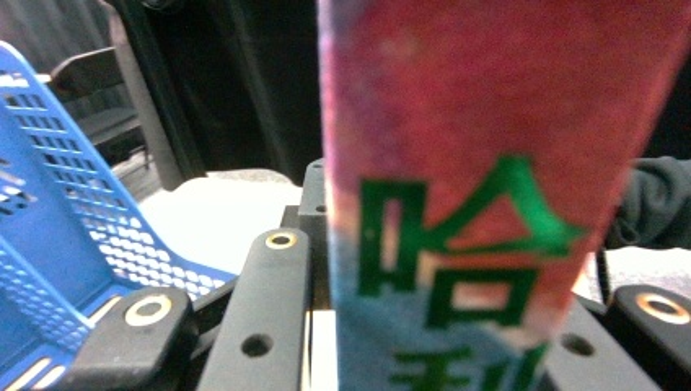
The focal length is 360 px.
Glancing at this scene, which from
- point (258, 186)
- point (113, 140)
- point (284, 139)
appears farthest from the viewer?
point (113, 140)

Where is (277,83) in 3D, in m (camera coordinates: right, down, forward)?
(-0.238, -0.394, 1.242)

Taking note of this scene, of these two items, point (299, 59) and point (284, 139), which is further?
point (284, 139)

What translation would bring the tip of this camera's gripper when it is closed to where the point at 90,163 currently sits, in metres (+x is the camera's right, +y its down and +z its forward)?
(-0.224, -0.023, 0.193)

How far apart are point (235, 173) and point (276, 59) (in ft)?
1.988

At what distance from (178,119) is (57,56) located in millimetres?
1206

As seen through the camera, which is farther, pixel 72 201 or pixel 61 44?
pixel 61 44

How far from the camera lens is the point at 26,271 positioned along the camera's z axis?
0.244 metres

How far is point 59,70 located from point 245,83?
2.868ft

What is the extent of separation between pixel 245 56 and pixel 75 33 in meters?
1.531

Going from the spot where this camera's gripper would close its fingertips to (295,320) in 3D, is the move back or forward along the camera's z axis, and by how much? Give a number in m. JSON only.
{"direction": "back", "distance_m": 0.049}

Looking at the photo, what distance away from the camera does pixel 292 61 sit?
1165 millimetres

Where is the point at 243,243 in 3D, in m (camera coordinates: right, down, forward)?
(-0.134, 0.063, 0.466)

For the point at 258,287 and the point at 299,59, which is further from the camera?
the point at 299,59

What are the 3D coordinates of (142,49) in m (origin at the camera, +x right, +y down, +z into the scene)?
(-0.711, -0.513, 1.229)

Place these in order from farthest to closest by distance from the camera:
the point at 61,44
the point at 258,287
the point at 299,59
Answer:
the point at 61,44 > the point at 299,59 > the point at 258,287

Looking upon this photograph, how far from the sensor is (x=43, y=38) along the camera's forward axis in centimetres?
191.0

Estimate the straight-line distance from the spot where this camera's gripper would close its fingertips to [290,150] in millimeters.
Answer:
1322

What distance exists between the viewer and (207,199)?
0.575 m

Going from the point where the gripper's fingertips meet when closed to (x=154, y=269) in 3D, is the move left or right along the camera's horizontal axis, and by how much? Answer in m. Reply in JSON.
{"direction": "left", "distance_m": 0.196}

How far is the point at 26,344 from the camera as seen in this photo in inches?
13.59

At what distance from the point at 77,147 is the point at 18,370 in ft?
0.747

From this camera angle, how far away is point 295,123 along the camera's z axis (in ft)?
4.304

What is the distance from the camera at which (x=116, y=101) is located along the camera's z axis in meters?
1.928

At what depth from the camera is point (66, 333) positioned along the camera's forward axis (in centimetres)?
30.2

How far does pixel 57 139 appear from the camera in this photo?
29.7 centimetres

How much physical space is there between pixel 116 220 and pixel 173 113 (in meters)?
1.196
